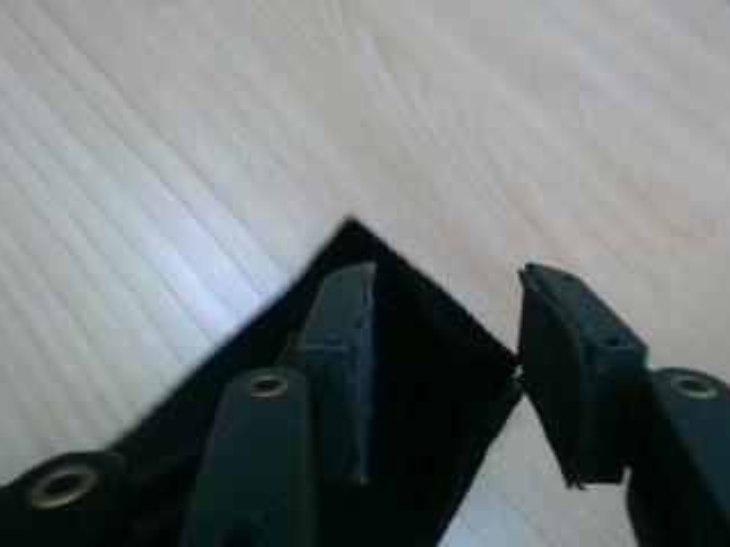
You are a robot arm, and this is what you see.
<question>The sock at 425,386 — depth?</question>
<answer>13.7 cm</answer>
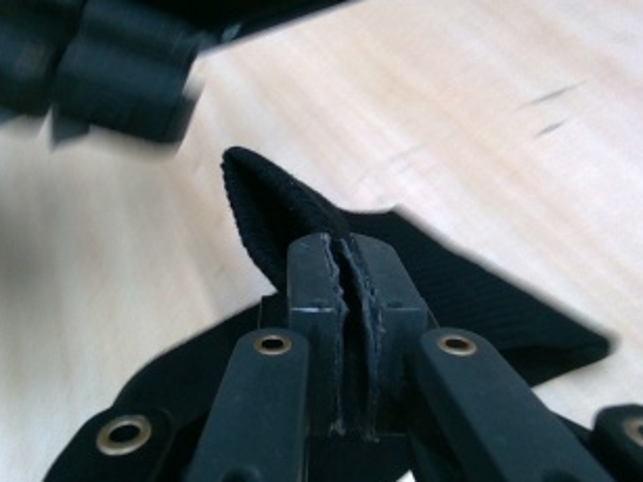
<question>Point 618,256 — depth?</question>
<answer>19.2 cm</answer>
